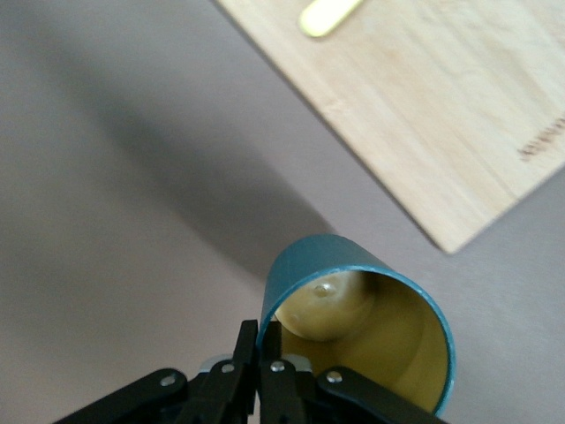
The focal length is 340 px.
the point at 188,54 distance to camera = 27 centimeters.
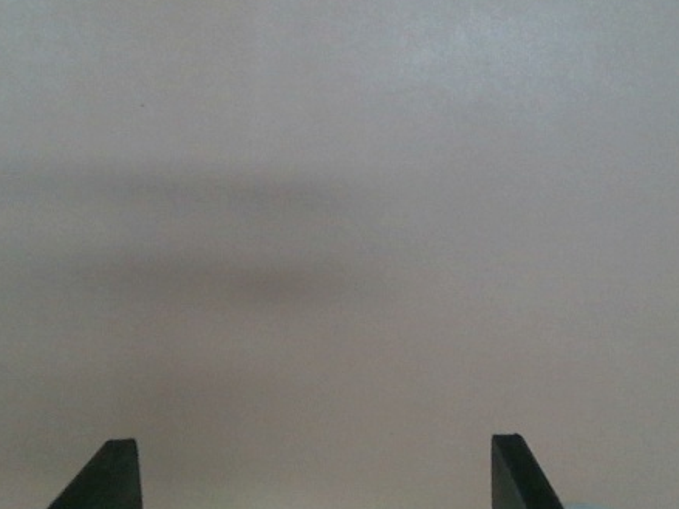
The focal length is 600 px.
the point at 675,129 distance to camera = 58 centimeters.
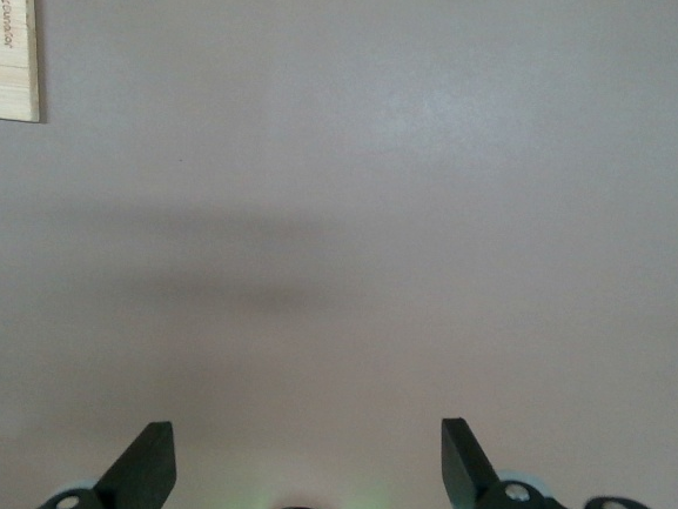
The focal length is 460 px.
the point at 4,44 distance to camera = 55 centimeters.
